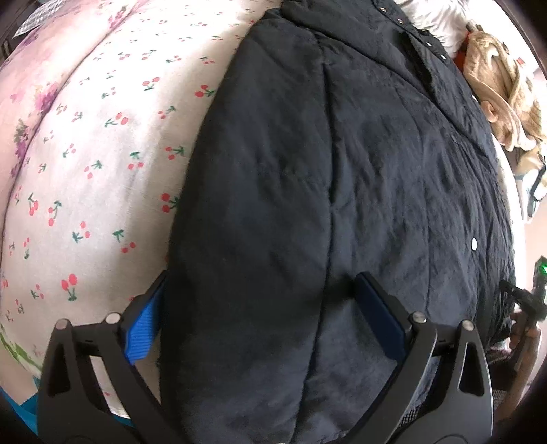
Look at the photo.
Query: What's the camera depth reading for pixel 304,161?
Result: 10.7 cm.
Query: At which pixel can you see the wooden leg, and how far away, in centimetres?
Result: I'd need a view that shows the wooden leg, and this one doesn't.
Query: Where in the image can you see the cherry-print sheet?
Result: 96,164
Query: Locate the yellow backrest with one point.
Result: I don't see the yellow backrest anywhere in the frame.
